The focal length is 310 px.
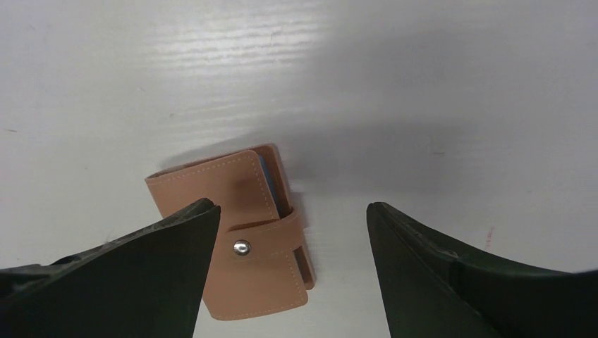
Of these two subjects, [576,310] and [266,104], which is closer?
[576,310]

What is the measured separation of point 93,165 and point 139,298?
0.518ft

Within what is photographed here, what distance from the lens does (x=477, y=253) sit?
0.260 ft

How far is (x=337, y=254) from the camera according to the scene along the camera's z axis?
8.02 inches

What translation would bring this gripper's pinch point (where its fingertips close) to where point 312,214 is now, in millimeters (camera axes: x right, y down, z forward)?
(12, 12, 46)

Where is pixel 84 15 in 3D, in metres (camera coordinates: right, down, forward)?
(-0.118, -0.085, 0.167)

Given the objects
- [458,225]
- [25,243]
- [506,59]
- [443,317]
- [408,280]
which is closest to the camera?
[443,317]

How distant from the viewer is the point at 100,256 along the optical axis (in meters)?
0.073

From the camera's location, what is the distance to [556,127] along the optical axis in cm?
16.5

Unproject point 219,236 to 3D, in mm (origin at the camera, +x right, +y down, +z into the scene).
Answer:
(-45, 41, 178)

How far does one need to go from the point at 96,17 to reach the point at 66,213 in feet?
0.440

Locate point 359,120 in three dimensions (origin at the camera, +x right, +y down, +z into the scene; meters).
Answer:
(0.036, -0.027, 0.173)

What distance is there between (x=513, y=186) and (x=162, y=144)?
0.213 m

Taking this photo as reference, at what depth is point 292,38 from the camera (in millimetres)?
162

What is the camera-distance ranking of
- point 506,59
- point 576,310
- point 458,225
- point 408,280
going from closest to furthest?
1. point 576,310
2. point 408,280
3. point 506,59
4. point 458,225

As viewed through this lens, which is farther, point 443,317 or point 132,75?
point 132,75

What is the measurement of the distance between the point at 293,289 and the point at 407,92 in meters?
0.134

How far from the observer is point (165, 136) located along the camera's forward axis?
186 millimetres

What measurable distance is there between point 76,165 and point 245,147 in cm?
11.6

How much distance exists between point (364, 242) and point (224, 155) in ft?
0.347

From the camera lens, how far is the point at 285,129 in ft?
0.586

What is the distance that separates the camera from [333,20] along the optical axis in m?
0.157

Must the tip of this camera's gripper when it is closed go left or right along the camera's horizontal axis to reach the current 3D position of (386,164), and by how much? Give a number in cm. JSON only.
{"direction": "right", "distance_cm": 5.5}

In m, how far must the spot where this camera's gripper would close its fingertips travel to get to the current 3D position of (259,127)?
0.055

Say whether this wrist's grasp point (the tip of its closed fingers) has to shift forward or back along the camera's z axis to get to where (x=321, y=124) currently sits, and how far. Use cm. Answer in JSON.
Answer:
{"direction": "forward", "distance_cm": 2.6}

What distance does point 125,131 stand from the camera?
188 millimetres

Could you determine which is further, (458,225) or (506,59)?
(458,225)
